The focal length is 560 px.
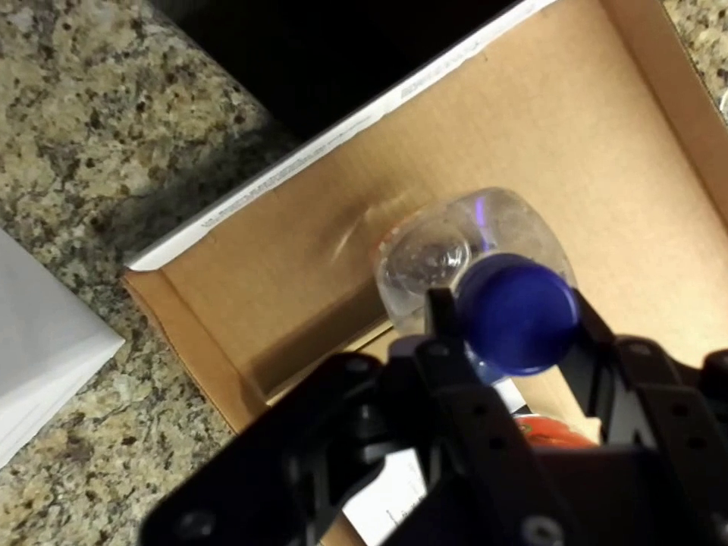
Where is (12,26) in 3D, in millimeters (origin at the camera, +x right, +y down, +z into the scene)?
(-192, -135, 323)

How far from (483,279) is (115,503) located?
0.315 metres

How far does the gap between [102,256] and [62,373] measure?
89mm

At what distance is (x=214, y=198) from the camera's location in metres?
0.340

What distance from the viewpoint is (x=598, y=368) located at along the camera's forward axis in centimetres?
13.1

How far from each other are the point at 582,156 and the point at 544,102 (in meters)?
0.041

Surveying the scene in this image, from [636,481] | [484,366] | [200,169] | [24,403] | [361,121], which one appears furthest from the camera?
[200,169]

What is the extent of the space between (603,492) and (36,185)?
1.132 feet

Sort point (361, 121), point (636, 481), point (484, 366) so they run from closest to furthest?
1. point (636, 481)
2. point (484, 366)
3. point (361, 121)

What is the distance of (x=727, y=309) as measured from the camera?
1.162ft

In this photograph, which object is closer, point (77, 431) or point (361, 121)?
point (361, 121)

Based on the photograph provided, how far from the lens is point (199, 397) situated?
0.352m

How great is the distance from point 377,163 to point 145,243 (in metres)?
0.145

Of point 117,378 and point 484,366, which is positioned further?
point 117,378

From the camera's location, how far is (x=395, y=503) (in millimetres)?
341

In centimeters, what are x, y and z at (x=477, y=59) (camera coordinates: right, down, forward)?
(6.8, -12.7, 32.7)

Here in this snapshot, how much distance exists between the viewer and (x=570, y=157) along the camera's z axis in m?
0.337

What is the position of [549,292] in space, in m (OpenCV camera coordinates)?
(0.048, 0.005, 0.142)

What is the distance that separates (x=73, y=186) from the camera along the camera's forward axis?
335 mm

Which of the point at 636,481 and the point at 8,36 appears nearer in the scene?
the point at 636,481

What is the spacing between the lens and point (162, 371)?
35.0 centimetres

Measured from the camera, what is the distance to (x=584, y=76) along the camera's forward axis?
33.0 cm

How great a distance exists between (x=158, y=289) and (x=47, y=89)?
0.128 metres
